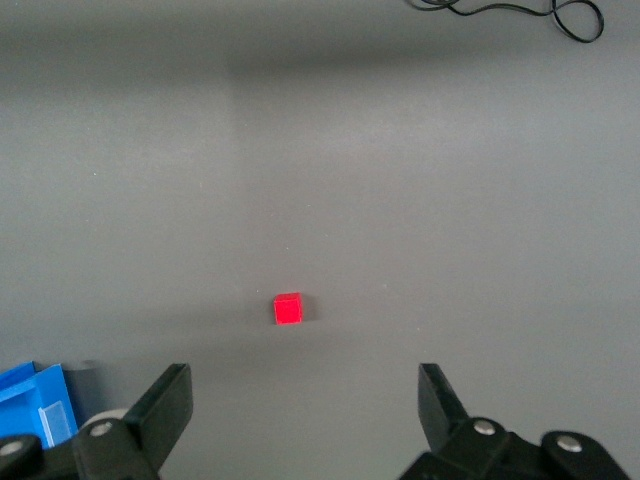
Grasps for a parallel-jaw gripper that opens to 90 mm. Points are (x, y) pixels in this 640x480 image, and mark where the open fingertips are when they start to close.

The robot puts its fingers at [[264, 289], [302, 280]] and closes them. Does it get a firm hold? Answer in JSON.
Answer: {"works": false, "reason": "misses"}

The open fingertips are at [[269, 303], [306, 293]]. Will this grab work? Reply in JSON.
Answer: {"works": true}

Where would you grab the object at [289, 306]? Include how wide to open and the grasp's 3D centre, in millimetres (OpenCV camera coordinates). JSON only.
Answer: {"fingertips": [[270, 308], [307, 304]], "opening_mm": 56, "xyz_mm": [-50, 96, 576]}

